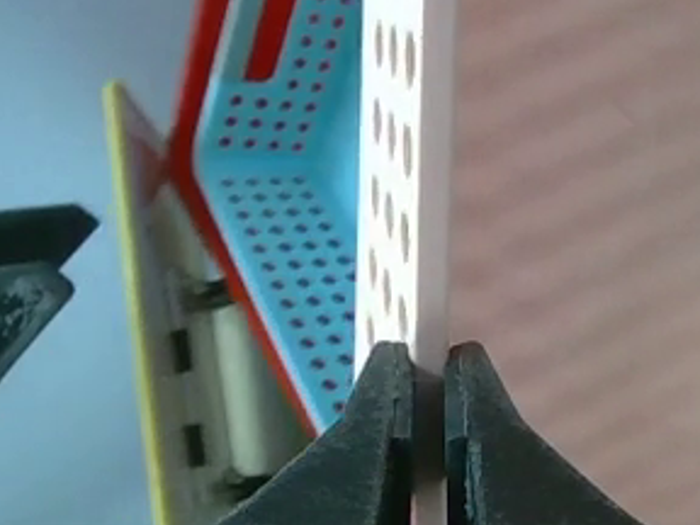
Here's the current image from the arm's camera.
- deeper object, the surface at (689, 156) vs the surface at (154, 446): surface at (154, 446)
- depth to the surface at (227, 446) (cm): 68.4
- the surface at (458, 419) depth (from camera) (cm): 10.8
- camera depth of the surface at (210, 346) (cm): 67.0
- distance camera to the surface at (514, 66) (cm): 19.7
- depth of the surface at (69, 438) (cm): 80.9
